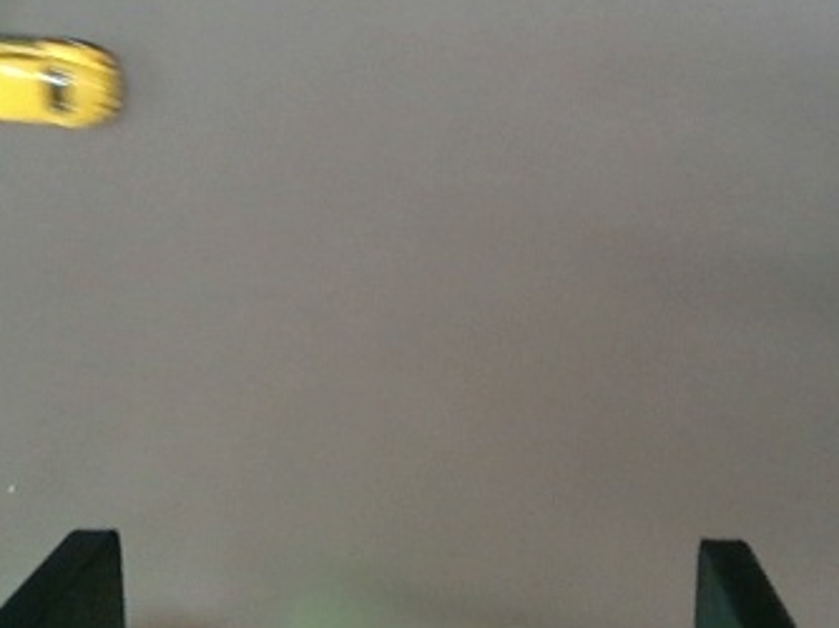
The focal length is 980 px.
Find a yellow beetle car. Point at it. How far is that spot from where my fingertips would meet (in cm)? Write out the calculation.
Where the fingertips would meet: at (411, 592), depth ≈ 16.4 cm
Yellow beetle car: at (21, 79), depth ≈ 55.5 cm
Ahead = object depth − fingertip depth = 55.5 − 16.4 = 39.1 cm
Right of the fingertips ≈ -24.8 cm
Down from the fingertips ≈ -14.5 cm
Distance = √(ahead² + right² + down²) = √(39.1² + (-24.8)² + (-14.5)²) = 48.5 cm
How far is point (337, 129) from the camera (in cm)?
55.7
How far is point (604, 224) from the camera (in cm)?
56.7
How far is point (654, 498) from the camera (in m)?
0.625
